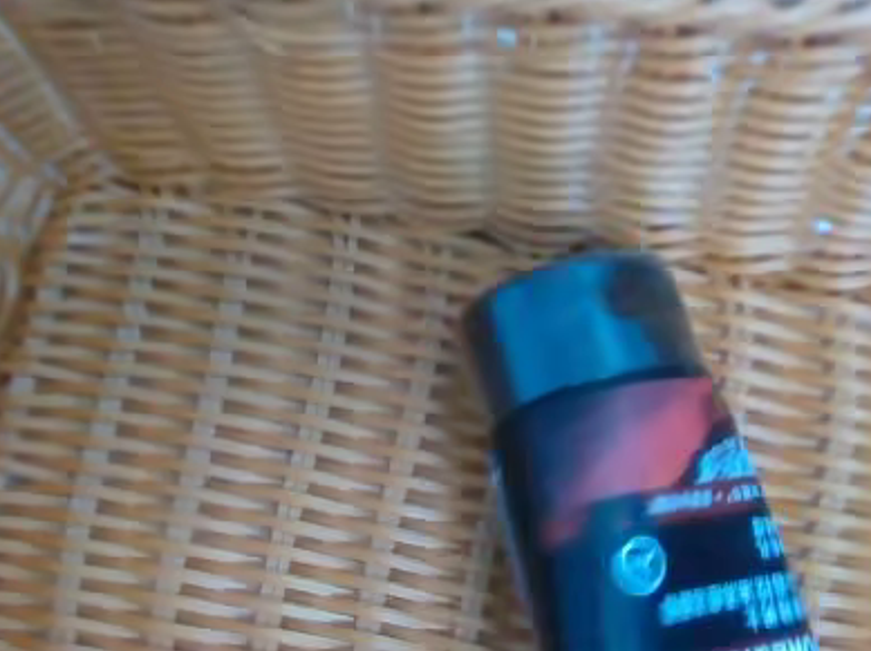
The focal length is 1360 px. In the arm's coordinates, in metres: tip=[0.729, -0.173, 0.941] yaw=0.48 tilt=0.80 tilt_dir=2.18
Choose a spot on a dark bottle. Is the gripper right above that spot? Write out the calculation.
Dark bottle: pixel (657, 578)
Where the gripper would land: (520, 627)
Error right in the picture ≈ 0.025 m
Error up in the picture ≈ 0.006 m
Picture right, in the arm's axes = (cos(yaw), sin(yaw)) = (cos(0.48), sin(0.48)) = (0.887, 0.462)
Picture up, in the arm's axes = (-sin(yaw), cos(yaw)) = (-0.462, 0.887)
Move = error right × picture right + error up × picture up = 0.025 × (0.887, 0.462) + 0.006 × (-0.462, 0.887) = (0.019, 0.017) m
Goal = tip + move = (0.729, -0.173) + (0.019, 0.017) = (0.748, -0.156) m
Length of the move = √(0.019² + 0.017²) = 0.025 m
Lined up (within 0.02 m)? 0.025 ≥ 0.02, so no
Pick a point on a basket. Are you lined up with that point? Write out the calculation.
Basket: pixel (128, 202)
Where the gripper would land: (520, 627)
Error right in the picture ≈ -0.091 m
Error up in the picture ≈ 0.098 m
Picture right, in the arm's axes = (cos(yaw), sin(yaw)) = (cos(0.48), sin(0.48)) = (0.887, 0.462)
Picture up, in the arm's axes = (-sin(yaw), cos(yaw)) = (-0.462, 0.887)
Move = error right × picture right + error up × picture up = -0.091 × (0.887, 0.462) + 0.098 × (-0.462, 0.887) = (-0.126, 0.045) m
Goal = tip + move = (0.729, -0.173) + (-0.126, 0.045) = (0.603, -0.128) m
Length of the move = √((-0.126)² + 0.045²) = 0.134 m
Lined up (within 0.02 m)? 0.134 ≥ 0.02, so no
